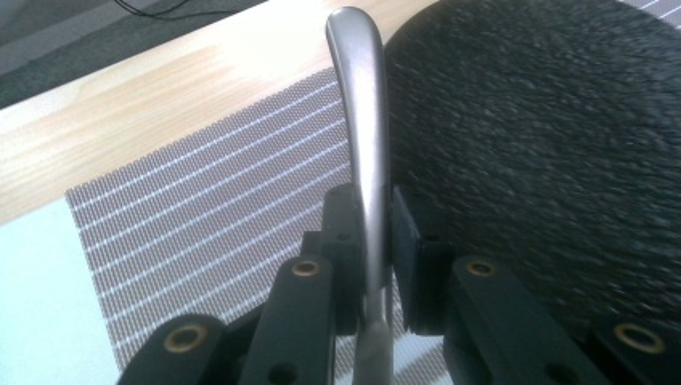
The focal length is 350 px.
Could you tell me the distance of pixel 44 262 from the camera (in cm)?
17.0

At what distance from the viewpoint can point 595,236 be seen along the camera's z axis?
0.545 feet

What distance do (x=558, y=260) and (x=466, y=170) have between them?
5.8 cm

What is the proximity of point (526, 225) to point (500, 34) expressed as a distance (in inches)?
4.64

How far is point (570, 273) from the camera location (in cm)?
15.6

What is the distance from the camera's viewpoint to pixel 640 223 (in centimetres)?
16.9

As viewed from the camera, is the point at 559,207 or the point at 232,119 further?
the point at 232,119

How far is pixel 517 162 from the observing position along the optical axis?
0.18m

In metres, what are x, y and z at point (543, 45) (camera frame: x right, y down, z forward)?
(0.121, -0.088, 0.207)

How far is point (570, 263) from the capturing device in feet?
0.52

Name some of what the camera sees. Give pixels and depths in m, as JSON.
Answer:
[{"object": "metal utensil handle", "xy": [365, 145], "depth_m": 0.098}]

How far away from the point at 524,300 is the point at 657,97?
21.3 centimetres

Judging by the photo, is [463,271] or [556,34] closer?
[463,271]

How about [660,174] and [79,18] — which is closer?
[660,174]

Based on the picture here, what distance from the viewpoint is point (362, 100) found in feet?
0.32

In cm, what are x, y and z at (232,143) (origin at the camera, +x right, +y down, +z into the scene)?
(-6.1, -2.8, 19.6)

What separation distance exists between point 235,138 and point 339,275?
0.471 ft

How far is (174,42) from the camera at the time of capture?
253 mm
